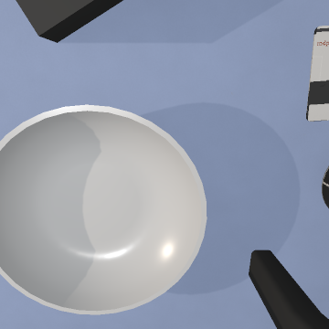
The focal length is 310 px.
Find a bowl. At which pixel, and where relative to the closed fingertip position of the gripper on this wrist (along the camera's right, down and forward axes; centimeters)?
(90, 210), offset (-2.8, -0.7, 8.5)

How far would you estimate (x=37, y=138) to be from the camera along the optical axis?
0.538ft

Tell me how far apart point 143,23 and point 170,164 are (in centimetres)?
7.9

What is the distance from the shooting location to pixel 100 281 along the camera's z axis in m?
0.20

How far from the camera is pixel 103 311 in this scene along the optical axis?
18.9 centimetres

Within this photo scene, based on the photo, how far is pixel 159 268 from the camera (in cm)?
19.5

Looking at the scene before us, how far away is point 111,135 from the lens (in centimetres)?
17.5

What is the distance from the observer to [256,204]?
0.21 meters

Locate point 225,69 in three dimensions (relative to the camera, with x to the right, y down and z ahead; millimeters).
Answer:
(35, -55, 181)

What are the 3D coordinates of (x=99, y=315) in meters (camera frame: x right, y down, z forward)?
(-0.048, 0.111, 0.223)

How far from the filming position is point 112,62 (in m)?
0.17

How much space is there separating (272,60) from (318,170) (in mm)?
78

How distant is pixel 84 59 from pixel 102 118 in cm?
3.8

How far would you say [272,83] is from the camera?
0.614ft
